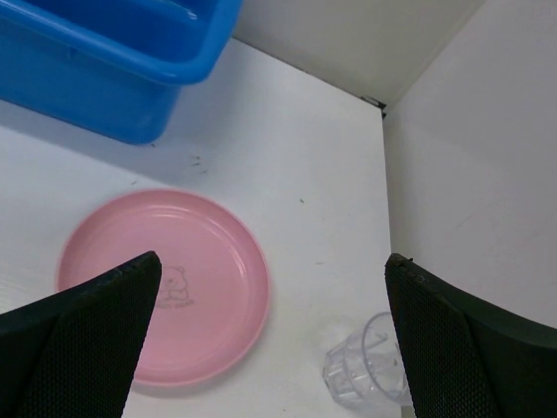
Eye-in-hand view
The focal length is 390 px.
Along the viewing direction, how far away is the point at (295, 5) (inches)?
~25.3 inches

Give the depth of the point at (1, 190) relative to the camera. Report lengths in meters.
~0.371 meters

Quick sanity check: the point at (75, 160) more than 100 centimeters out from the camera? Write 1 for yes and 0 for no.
0

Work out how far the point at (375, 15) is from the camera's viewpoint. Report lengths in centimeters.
~63.6 centimeters

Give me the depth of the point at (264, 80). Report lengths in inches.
~24.9 inches

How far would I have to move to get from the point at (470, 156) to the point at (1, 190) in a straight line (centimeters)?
~53.6 centimeters

